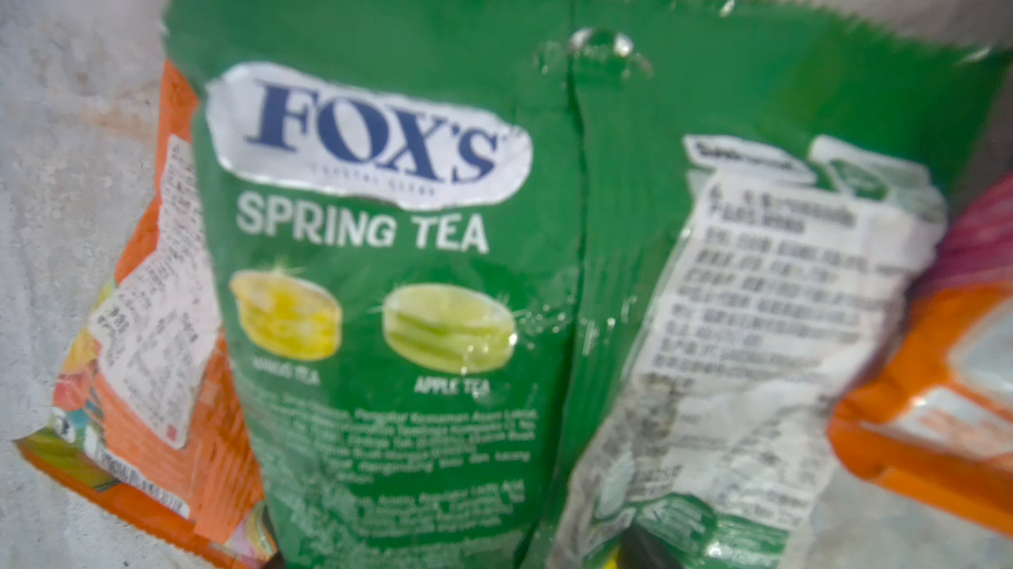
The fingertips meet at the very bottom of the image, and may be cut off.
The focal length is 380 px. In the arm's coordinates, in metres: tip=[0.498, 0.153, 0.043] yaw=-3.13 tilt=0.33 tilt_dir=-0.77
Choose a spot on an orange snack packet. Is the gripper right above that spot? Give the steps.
Orange snack packet: at (142, 442)
Spot straight below the gripper: (466, 548)
Gap right in the image ~ -0.083 m
Gap up in the image ~ 0.023 m
Image right, in the arm's axes = (cos(yaw), sin(yaw)) = (cos(-3.13), sin(-3.13)) = (-1.000, -0.012)
Image up, in the arm's axes = (-sin(yaw), cos(yaw)) = (0.012, -1.000)
Move = gap right * image right + gap up * image up = -0.083 * (-1.000, -0.012) + 0.023 * (0.012, -1.000) = (0.083, -0.022) m
Target = tip + move = (0.498, 0.153) + (0.083, -0.022) = (0.581, 0.131) m
Length of the move = sqrt(0.083**2 + (-0.022)**2) = 0.086 m
Lined up (within 0.02 m)? 0.086 >= 0.02, so no
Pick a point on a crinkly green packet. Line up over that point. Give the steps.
Crinkly green packet: at (572, 227)
Spot straight below the gripper: (466, 548)
Gap right in the image ~ 0.020 m
Gap up in the image ~ 0.073 m
Image right, in the arm's axes = (cos(yaw), sin(yaw)) = (cos(-3.13), sin(-3.13)) = (-1.000, -0.012)
Image up, in the arm's axes = (-sin(yaw), cos(yaw)) = (0.012, -1.000)
Move = gap right * image right + gap up * image up = 0.020 * (-1.000, -0.012) + 0.073 * (0.012, -1.000) = (-0.019, -0.073) m
Target = tip + move = (0.498, 0.153) + (-0.019, -0.073) = (0.479, 0.080) m
Length of the move = sqrt((-0.019)**2 + (-0.073)**2) = 0.075 m
Lined up already (within 0.02 m)? 0.075 >= 0.02, so no
